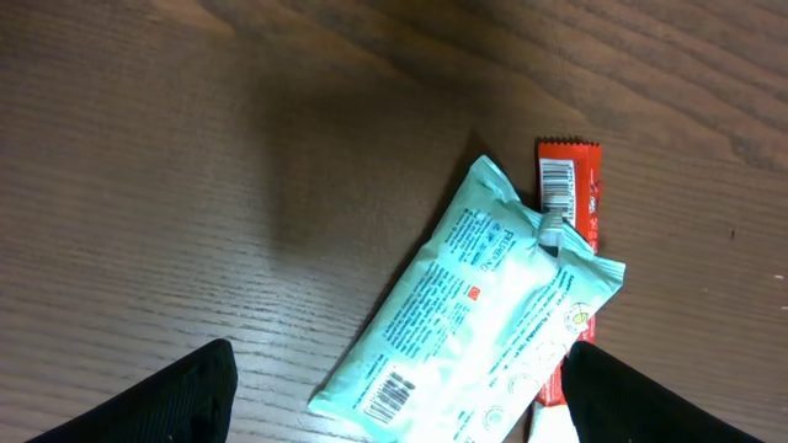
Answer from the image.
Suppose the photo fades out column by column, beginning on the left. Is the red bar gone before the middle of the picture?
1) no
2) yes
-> 1)
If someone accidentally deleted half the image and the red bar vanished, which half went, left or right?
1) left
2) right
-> 2)
